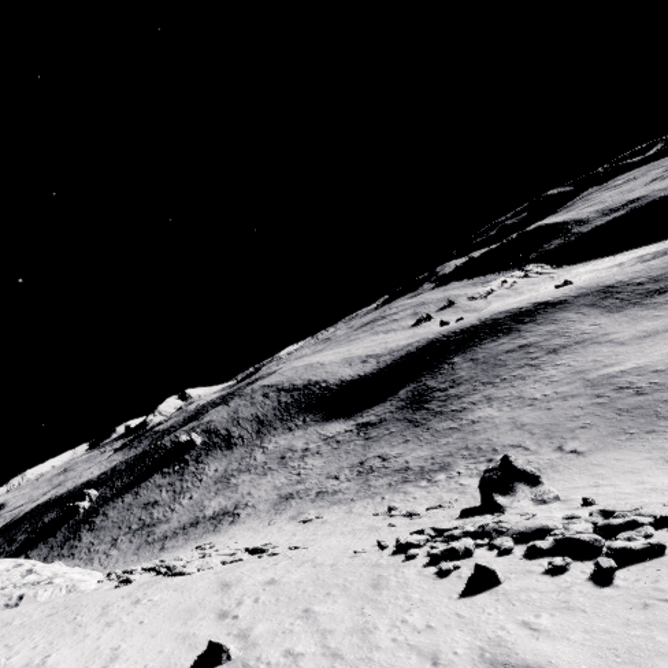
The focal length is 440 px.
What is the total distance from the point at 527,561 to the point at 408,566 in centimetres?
365

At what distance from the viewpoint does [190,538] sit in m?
51.5

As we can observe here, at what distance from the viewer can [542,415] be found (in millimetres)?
34757

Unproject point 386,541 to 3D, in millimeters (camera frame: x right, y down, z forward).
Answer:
(2178, 8948, 19720)

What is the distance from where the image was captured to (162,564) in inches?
973

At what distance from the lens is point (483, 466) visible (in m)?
31.3

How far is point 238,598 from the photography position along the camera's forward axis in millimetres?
14450

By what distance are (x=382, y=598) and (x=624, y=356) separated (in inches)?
1481

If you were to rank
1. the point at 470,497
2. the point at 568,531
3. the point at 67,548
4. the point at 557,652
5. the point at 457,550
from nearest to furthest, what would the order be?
the point at 557,652 < the point at 568,531 < the point at 457,550 < the point at 470,497 < the point at 67,548

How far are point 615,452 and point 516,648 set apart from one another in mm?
20303

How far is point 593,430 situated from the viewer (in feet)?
94.4

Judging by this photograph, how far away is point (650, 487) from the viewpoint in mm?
19062

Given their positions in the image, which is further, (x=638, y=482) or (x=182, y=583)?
(x=638, y=482)

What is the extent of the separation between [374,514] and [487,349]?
41.5 meters

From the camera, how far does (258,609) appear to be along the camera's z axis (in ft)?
43.2

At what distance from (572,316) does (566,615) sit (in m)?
60.3

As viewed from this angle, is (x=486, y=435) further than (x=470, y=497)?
Yes

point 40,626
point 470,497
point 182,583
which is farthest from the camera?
point 470,497

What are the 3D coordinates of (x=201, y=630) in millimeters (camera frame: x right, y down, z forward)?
(-3750, 8284, 12513)

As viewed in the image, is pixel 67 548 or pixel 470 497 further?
pixel 67 548

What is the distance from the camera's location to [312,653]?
995 cm

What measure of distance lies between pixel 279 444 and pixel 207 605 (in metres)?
63.9

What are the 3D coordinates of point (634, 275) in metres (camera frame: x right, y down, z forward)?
(43.76, -8.62, 67.42)
